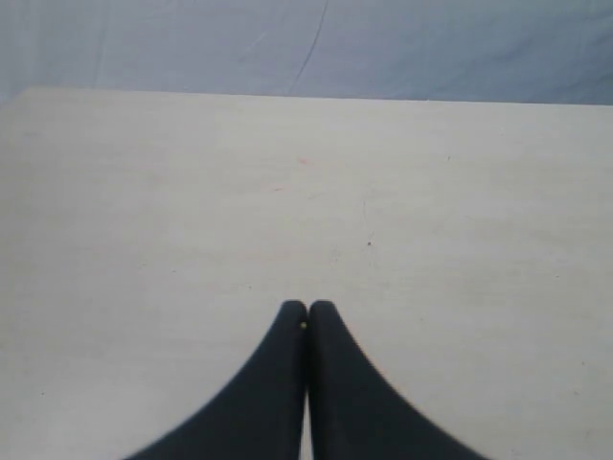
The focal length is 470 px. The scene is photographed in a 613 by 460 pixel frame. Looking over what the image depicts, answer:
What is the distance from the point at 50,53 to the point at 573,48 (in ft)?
2.625

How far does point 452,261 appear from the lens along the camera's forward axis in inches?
15.46

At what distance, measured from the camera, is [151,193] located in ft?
1.526

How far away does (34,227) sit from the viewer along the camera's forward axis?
1.371ft

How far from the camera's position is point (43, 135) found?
0.557m

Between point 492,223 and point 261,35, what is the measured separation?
1.539ft

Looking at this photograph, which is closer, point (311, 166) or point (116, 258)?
point (116, 258)

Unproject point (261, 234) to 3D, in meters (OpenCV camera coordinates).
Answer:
(-0.038, 0.023, 0.417)

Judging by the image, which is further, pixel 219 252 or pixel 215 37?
pixel 215 37

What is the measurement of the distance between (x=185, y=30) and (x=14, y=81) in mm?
254

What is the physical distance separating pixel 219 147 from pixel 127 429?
1.101ft

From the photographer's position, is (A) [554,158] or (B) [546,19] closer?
(A) [554,158]

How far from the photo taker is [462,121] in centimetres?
62.0

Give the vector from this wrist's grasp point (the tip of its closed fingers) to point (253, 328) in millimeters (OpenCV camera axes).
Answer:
(-38, 53, 214)

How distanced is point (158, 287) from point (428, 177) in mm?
293

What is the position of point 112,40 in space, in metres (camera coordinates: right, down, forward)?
(-0.273, -0.238, 0.675)

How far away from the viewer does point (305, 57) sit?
0.786 m

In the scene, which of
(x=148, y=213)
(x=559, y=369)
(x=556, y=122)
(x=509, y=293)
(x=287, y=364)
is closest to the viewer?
(x=287, y=364)

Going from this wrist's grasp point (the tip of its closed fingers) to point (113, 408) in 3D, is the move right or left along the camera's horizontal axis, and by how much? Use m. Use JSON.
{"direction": "left", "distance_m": 0.115}

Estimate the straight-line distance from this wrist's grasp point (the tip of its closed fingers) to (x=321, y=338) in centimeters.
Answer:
2.5

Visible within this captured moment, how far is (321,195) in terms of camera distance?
46.7 centimetres

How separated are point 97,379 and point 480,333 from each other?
0.256 meters

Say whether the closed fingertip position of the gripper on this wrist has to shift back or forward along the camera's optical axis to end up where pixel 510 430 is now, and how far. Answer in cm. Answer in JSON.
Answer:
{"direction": "forward", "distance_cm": 15.6}

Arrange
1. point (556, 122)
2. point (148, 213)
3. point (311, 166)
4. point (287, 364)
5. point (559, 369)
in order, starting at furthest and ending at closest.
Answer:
point (556, 122)
point (311, 166)
point (148, 213)
point (559, 369)
point (287, 364)

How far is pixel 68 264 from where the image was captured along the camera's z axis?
38.1 centimetres

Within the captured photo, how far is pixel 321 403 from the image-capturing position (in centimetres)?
7.9

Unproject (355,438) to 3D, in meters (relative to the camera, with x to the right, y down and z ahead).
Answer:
(0.007, 0.030, 0.063)
